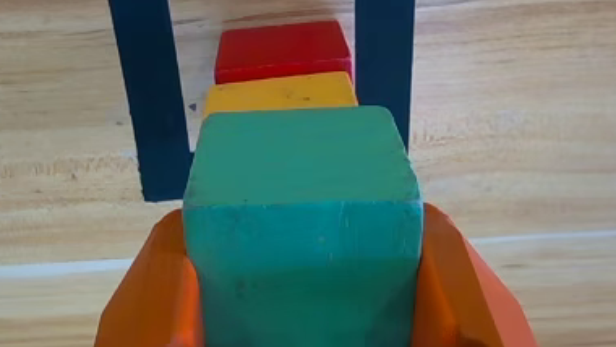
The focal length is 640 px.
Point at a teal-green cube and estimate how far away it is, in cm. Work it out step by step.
Position in the image: (302, 211)
Edge pixels: (187, 243), (421, 238)
Size in the image = √((421 - 187)² + (243 - 238)²) = 234 px
Physical size ≈ 4.2 cm
Distance = focal length × physical size / size in the image = 640 × 4.2 / 234 = 11.5 cm
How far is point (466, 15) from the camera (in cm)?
21.3
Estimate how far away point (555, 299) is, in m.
0.273
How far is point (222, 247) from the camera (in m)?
0.116
